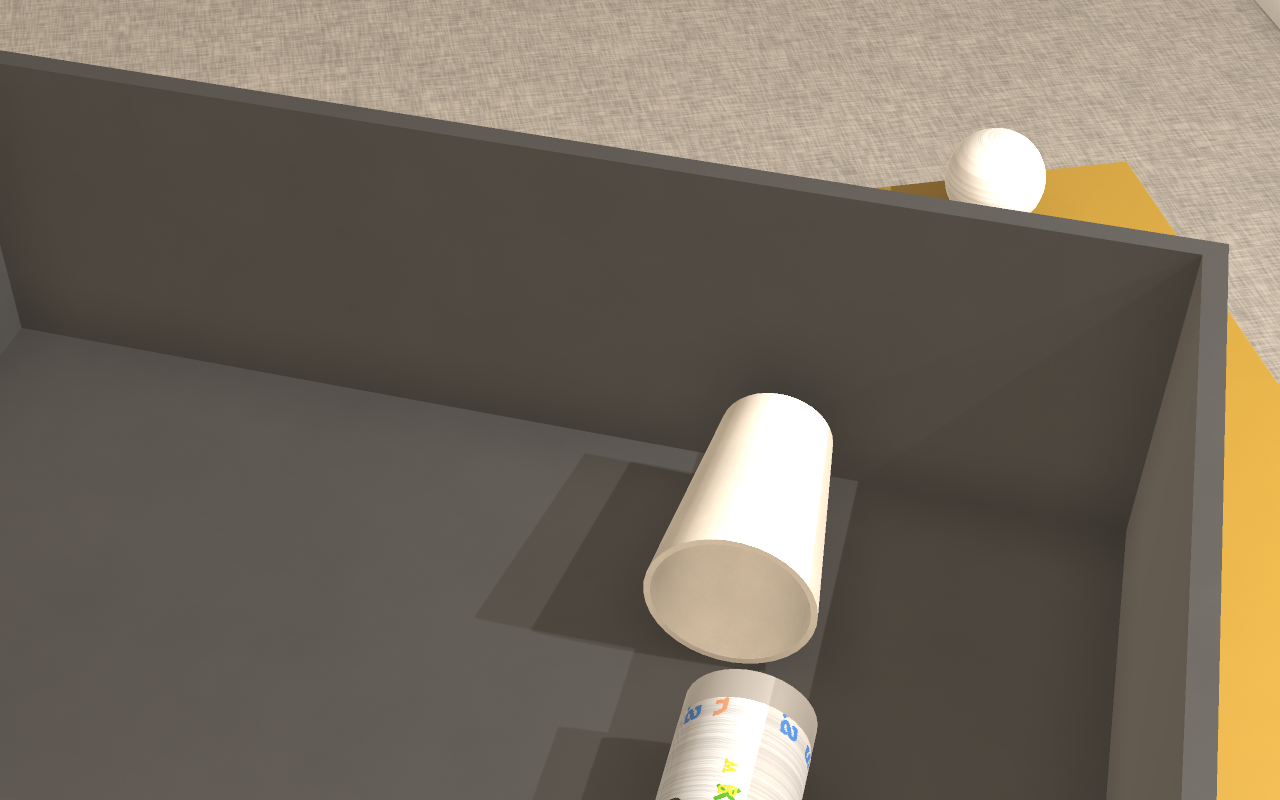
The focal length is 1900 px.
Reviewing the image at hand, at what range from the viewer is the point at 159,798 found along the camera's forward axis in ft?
2.575

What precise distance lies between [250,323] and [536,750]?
0.288 m

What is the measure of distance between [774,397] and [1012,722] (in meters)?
0.181

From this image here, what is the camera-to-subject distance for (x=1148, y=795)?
0.668 meters

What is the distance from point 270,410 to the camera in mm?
962

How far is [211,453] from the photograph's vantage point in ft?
3.077

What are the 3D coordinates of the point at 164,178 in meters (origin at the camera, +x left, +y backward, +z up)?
(0.229, -0.912, 0.107)

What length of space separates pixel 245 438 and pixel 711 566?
0.248 m

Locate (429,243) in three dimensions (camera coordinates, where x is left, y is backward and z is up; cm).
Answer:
(10.0, -89.9, 7.4)

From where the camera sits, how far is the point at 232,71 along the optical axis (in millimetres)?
2589

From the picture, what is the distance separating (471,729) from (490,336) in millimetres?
207

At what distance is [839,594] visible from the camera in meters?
0.877

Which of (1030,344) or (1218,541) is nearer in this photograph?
(1218,541)

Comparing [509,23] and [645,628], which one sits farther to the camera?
[509,23]

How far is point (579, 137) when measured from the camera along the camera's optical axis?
97.98 inches

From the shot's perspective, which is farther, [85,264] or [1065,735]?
[85,264]

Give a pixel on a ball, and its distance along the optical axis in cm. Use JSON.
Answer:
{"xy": [996, 171], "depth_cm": 105.5}

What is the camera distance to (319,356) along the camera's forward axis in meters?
0.966
